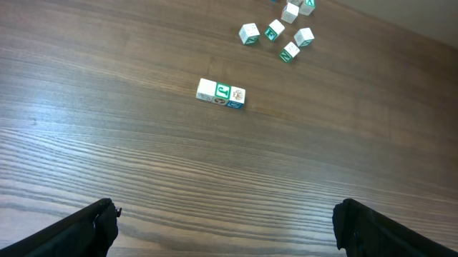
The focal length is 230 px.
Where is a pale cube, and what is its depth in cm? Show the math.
Pixel: (248, 33)
Opposite edges: (245, 24), (253, 43)
Size in the image = √((253 − 245)² + (43 − 24)²) = 21 px
Physical size ≈ 4.6 cm
Distance = focal length × physical size / size in the image = 230 × 4.6 / 21 = 50.4 cm
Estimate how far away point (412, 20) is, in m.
0.692
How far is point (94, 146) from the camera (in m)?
0.380
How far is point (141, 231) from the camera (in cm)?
36.6
